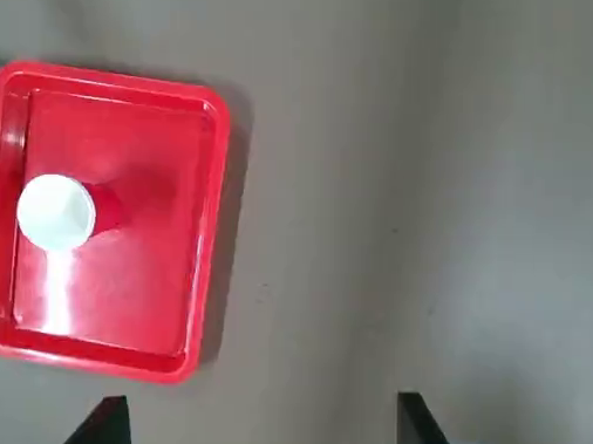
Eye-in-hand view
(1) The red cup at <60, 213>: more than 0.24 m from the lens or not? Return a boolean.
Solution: True
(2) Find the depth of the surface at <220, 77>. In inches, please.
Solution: About 20.0 in.
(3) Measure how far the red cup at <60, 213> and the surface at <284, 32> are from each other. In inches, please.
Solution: Looks like 11.8 in.
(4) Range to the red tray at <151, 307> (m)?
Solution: Depth: 0.534 m.
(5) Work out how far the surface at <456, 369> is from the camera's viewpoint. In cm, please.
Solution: Looks like 52.9 cm.
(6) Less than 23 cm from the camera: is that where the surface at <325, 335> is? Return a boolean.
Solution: False
